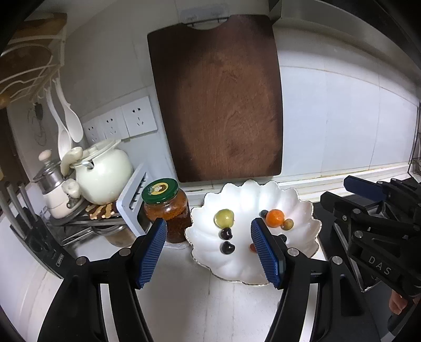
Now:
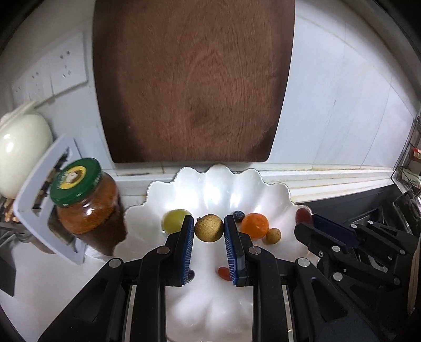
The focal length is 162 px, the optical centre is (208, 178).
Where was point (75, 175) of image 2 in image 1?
[161, 187]
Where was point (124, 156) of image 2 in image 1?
[187, 177]
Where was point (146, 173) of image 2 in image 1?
[200, 189]
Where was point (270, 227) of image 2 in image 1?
[285, 218]
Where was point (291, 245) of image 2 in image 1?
[301, 229]
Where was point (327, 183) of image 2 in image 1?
[338, 186]
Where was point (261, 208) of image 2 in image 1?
[280, 206]
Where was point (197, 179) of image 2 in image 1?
[236, 191]
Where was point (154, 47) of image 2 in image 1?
[201, 111]
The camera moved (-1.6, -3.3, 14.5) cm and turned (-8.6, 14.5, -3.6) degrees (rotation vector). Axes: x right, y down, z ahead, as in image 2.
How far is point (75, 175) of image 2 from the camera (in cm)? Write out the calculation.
Match in image 1: (161, 187)
Lens distortion: too large to triangulate
Estimated depth ~ 14.9 cm
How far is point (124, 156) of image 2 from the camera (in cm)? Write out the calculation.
Match in image 1: (187, 177)
Lens distortion: too large to triangulate
Estimated depth ~ 23.6 cm
